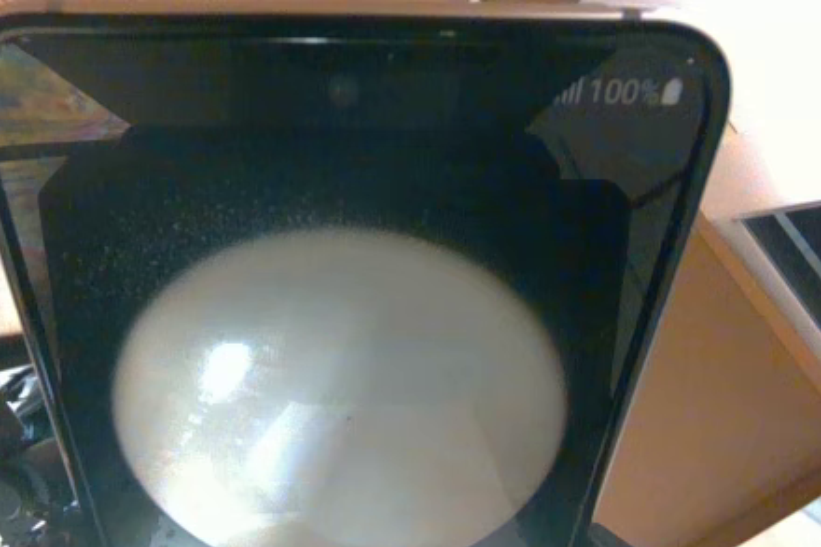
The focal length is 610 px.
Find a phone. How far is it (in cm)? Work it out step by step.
Location: (344, 211)
Edges: (27, 336), (648, 336)
Size in pixels = 648 - 27 = 621 px
Real size ≈ 7.4 cm
Depth = focal length × real size / size in pixels = 610 × 7.4 / 621 = 7.3 cm
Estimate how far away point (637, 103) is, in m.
0.060
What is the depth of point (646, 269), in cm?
6.8
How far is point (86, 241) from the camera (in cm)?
6.6
